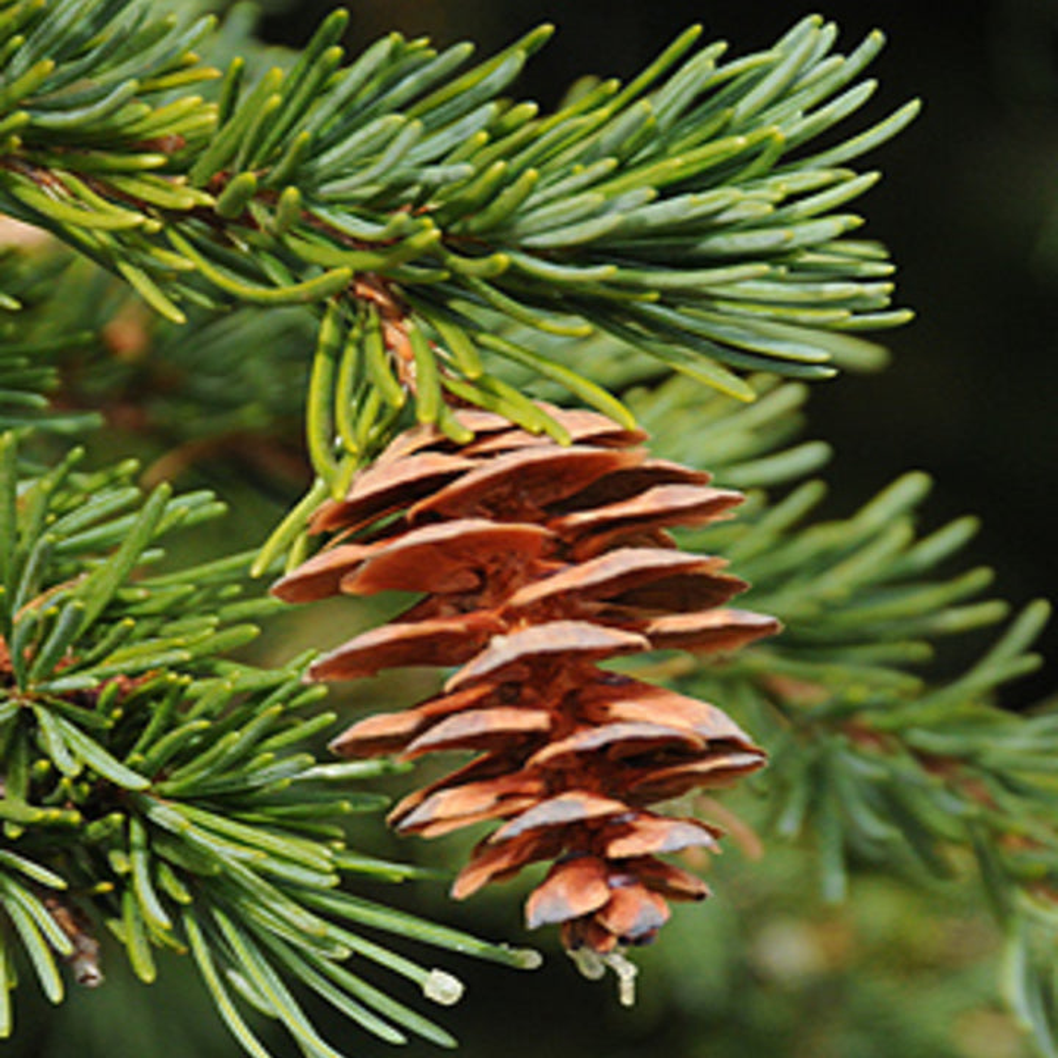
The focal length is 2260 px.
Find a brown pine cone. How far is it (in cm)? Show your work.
Location: (538, 654)
Opposite edges: (459, 412), (644, 941)
Apparent span = √((644 - 459)² + (941 - 412)²) = 560 px
Actual span ≈ 3.8 cm
Distance = focal length × actual span / apparent span = 2260 × 3.8 / 560 = 15.3 cm
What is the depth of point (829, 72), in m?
0.165
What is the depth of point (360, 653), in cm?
15.1
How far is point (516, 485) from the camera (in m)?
0.156
